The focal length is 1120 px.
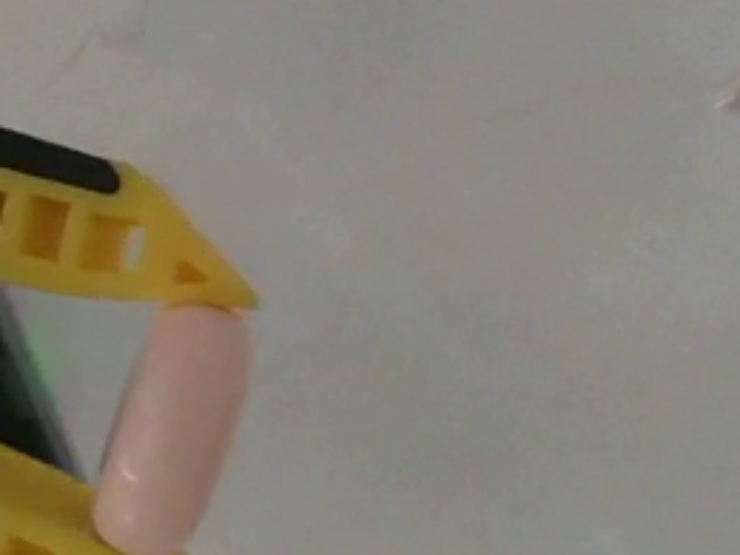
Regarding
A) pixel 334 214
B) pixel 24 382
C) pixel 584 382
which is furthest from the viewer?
pixel 24 382

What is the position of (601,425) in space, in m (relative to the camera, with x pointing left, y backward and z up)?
(-0.053, -0.273, -0.035)

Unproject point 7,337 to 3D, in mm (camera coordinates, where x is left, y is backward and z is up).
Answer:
(179, -535, -30)

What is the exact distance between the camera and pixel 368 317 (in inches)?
13.40

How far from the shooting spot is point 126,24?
0.50 m

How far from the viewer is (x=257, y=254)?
1.280 ft

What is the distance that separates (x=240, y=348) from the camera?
0.647ft

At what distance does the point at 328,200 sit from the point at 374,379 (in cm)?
6.5

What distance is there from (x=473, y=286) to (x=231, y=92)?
0.503ft

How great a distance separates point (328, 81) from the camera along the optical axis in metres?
0.38

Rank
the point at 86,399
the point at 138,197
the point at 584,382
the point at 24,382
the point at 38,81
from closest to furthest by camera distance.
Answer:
the point at 138,197, the point at 584,382, the point at 86,399, the point at 24,382, the point at 38,81

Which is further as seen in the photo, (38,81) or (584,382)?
(38,81)

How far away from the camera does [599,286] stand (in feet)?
0.92

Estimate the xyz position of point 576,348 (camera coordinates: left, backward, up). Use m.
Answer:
(-0.049, -0.282, -0.017)

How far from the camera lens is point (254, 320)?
1.257ft

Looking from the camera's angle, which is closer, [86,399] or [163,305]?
[163,305]

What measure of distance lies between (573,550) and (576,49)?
4.95 inches

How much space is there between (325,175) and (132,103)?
149mm

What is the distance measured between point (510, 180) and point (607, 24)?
0.151 feet

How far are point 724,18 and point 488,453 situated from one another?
118 mm

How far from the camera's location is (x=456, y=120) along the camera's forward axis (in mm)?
327

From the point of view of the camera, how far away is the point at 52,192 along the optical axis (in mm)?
189

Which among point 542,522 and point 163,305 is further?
point 542,522
